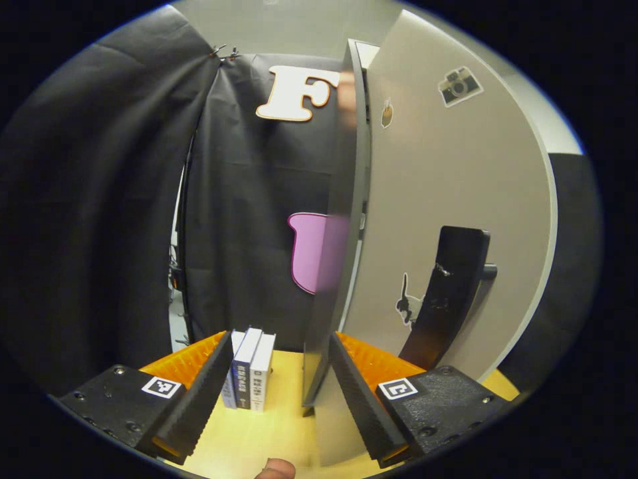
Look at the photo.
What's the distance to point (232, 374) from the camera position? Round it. Approximately 14 inches.
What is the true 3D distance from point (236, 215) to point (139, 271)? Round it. Approximately 14 inches.
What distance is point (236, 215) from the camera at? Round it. Approximately 24 inches.
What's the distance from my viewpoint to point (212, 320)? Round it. Approximately 24 inches.
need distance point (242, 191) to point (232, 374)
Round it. Approximately 23 inches.
